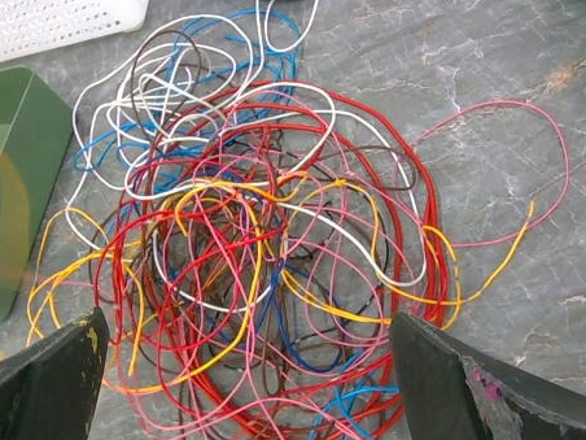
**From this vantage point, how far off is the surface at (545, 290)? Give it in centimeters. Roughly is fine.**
28 centimeters

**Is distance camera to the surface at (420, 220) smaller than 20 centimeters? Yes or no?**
no

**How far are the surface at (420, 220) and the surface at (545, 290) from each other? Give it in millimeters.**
77 millimeters

